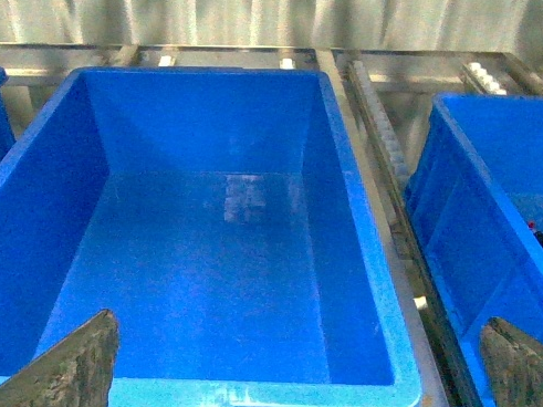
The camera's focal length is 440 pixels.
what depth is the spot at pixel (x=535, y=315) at In this image, the depth of the spot at pixel (x=535, y=315) is roughly 14.4 inches.
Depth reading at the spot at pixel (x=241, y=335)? The estimated depth of the spot at pixel (x=241, y=335) from the camera is 19.1 inches.
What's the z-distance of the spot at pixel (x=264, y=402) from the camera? The distance from the camera to the spot at pixel (x=264, y=402) is 9.6 inches.
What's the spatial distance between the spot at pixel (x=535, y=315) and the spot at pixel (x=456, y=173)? The distance from the spot at pixel (x=535, y=315) to the spot at pixel (x=456, y=173) is 8.4 inches.
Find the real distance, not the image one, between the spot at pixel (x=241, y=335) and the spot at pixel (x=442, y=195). The spot at pixel (x=442, y=195) lies at a distance from the spot at pixel (x=241, y=335) of about 12.2 inches.
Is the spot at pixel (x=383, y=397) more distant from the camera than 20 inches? Nope
